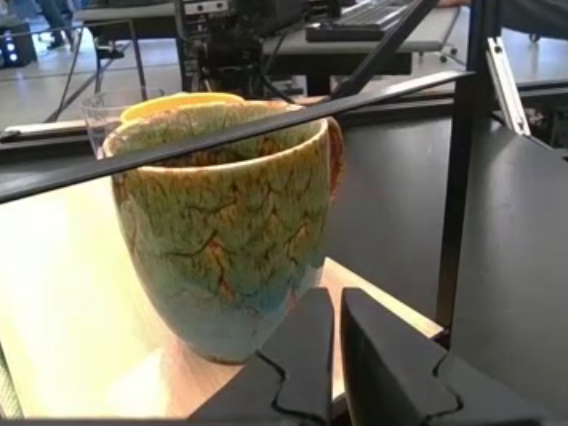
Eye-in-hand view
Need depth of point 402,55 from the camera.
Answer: 99.2 centimetres
